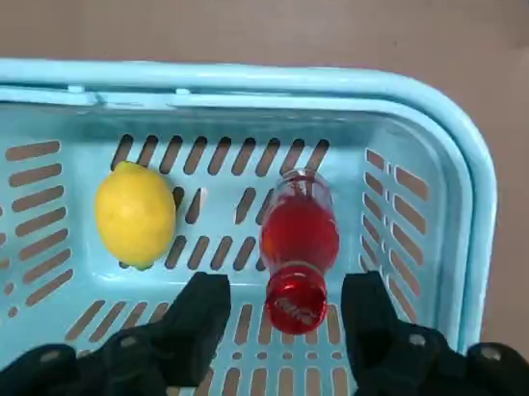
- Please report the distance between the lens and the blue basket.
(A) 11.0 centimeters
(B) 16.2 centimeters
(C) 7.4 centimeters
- (B)
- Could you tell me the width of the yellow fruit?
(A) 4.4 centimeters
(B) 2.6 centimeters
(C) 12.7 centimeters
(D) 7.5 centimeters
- (D)
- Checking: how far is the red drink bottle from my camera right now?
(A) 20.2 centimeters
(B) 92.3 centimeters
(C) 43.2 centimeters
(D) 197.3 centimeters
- (A)
